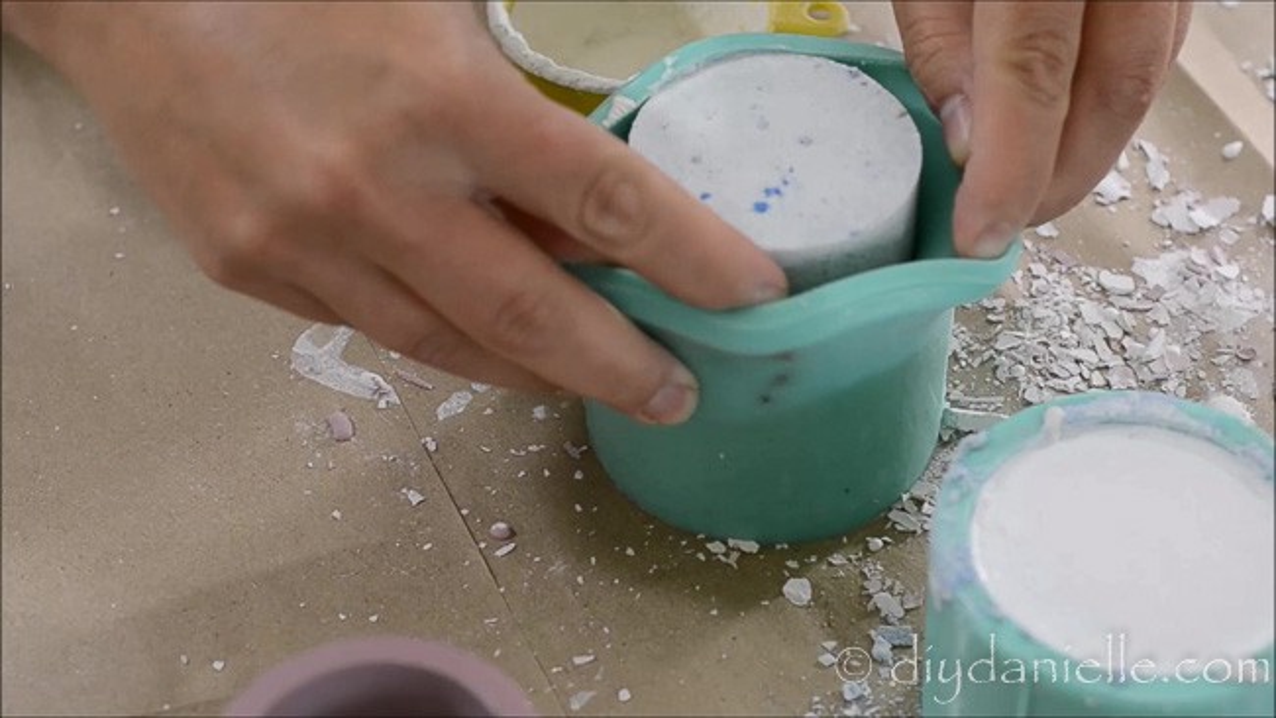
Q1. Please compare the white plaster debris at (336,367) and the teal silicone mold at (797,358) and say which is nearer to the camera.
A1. the teal silicone mold

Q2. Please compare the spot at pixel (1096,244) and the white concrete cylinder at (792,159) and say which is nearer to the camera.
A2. the white concrete cylinder at (792,159)

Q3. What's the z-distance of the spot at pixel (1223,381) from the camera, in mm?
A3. around 615 mm

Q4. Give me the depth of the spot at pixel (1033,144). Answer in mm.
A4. around 518 mm

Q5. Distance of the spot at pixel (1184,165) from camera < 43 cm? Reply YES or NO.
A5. NO

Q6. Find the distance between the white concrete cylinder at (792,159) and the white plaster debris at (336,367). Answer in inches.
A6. around 5.7 in

